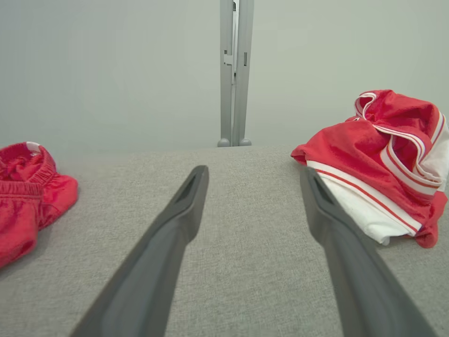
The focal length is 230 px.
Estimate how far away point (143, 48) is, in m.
0.564
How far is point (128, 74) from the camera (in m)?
0.584
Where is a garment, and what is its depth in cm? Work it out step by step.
Pixel: (379, 158)
Edge pixels: (350, 117), (442, 214)
Span in pixels = sqrt((442 - 350)^2 + (214 - 117)^2) = 134 px
Actual span ≈ 15.4 cm
Distance = focal length * actual span / span in pixels = 230 * 15.4 / 134 = 26.4 cm
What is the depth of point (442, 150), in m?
0.280
